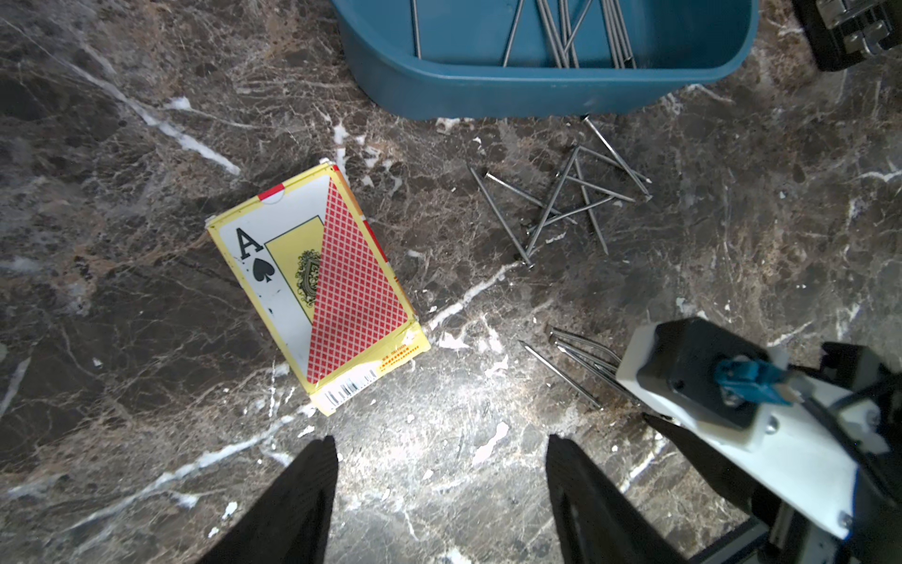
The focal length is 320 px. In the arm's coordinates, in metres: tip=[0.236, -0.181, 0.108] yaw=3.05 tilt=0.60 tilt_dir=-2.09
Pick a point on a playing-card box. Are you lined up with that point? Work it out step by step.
Playing-card box: pixel (317, 278)
Going straight down, the gripper lands at: (398, 377)
Error right in the picture: about -0.044 m
Error up in the picture: about 0.053 m
Picture right, in the arm's axes = (cos(yaw), sin(yaw)) = (cos(3.05), sin(3.05)) = (-0.996, 0.091)
Picture up, in the arm's axes = (-sin(yaw), cos(yaw)) = (-0.091, -0.996)
Move = error right * picture right + error up * picture up = -0.044 * (-0.996, 0.091) + 0.053 * (-0.091, -0.996) = (0.039, -0.057) m
New position = tip + move = (0.236, -0.181) + (0.039, -0.057) = (0.275, -0.238) m
Length of the move = sqrt(0.039^2 + (-0.057)^2) = 0.069 m
Lined up (within 0.02 m)? 0.069 >= 0.02, so no
